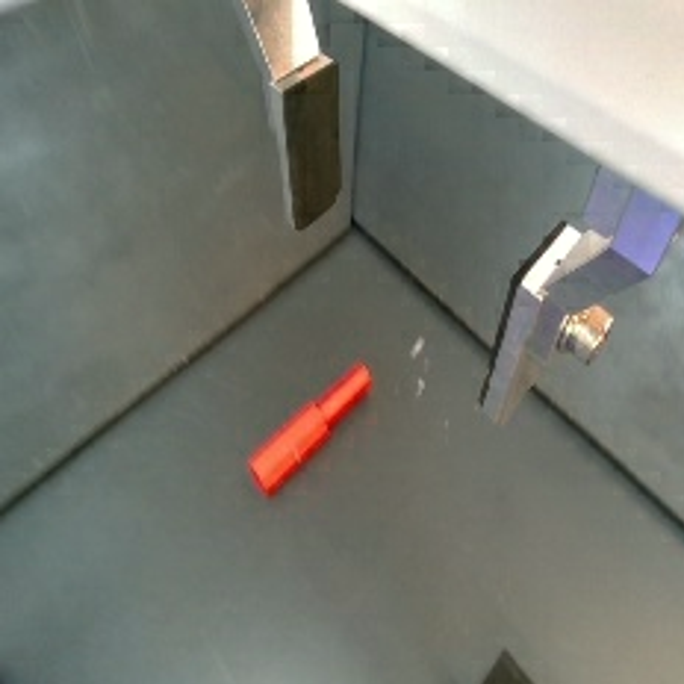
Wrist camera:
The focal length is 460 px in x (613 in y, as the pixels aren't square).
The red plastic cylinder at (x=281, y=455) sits 31.2 cm from the camera.
